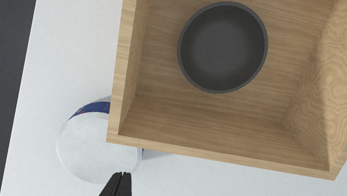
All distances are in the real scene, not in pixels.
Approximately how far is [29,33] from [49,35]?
75.8 cm

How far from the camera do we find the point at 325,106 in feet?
0.580

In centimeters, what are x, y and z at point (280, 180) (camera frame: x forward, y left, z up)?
(26.7, -13.5, -10.4)

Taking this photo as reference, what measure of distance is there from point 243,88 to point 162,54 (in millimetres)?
90

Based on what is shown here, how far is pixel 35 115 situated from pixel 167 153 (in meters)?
0.152

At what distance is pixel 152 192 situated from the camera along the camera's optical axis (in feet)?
0.889

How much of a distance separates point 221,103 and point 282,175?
0.433 feet

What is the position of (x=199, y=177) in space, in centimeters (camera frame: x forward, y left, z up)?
(26.3, -3.2, -9.9)

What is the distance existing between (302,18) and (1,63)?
3.373 feet

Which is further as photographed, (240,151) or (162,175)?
(162,175)

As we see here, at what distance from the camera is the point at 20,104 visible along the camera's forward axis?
0.224 m

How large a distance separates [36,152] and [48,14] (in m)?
0.157

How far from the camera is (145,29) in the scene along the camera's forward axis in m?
0.188

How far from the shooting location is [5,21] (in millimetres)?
779

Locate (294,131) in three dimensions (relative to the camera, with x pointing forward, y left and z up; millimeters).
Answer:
(208, -120, -33)

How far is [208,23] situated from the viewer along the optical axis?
0.188 metres

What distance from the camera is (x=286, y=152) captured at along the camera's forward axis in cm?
17.5

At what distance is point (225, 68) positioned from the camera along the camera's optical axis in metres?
0.205

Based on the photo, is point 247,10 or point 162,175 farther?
point 162,175

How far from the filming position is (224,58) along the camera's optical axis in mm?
202
